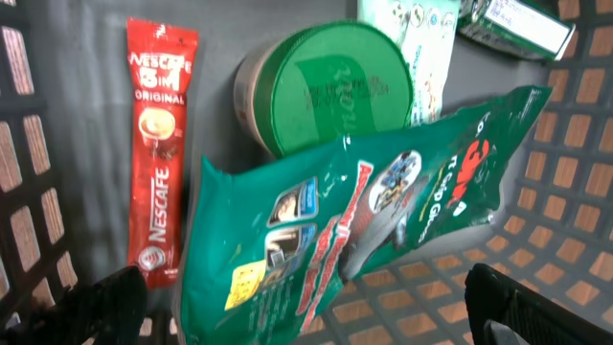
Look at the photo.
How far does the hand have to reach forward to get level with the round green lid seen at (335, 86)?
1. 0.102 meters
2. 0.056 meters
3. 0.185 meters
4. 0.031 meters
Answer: 2.
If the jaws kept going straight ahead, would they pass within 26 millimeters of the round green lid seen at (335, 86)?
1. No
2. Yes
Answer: 1.
